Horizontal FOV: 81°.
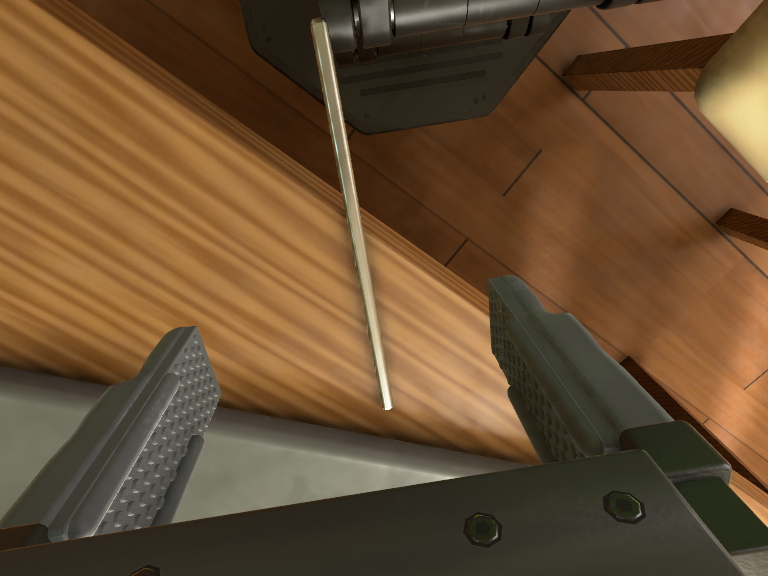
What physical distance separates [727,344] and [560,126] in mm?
830

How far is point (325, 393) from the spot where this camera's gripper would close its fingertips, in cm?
22.6

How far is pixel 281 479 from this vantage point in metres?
0.361

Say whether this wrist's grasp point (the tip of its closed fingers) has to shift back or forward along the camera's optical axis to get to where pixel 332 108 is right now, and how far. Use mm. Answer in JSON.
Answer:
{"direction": "forward", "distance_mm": 119}

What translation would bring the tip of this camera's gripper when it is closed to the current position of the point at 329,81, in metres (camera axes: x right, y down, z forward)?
(-0.020, -0.138, 0.113)

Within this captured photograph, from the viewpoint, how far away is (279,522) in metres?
0.061

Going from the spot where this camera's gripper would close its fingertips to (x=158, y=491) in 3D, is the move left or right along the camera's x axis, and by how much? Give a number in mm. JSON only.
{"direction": "left", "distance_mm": 43}

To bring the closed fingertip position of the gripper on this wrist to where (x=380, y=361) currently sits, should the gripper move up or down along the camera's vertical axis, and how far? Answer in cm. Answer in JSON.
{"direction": "down", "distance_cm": 4.0}

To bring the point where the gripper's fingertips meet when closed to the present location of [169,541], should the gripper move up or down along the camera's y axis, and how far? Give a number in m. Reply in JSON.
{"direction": "down", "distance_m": 0.018}

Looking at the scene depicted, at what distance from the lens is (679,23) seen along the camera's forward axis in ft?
3.087

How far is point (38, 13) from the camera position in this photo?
9.79 inches

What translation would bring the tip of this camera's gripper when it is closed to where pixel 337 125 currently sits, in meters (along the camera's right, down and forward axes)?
(-0.017, -0.116, 0.123)

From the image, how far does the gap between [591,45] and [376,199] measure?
555 millimetres

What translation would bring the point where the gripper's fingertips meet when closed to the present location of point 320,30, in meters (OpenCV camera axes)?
(-0.024, -0.162, 0.102)

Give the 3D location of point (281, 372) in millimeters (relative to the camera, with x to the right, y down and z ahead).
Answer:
(-80, 66, 354)

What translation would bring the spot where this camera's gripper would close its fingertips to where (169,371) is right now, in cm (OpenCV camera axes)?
(-4.7, 0.6, -2.8)

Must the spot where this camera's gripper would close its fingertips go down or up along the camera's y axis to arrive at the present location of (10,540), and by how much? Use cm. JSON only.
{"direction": "down", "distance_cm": 2.6}

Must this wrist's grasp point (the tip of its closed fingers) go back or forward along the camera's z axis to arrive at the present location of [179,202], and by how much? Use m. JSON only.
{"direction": "forward", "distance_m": 0.143}

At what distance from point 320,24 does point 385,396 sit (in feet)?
0.854

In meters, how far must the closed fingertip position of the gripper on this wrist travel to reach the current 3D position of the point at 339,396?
0.227
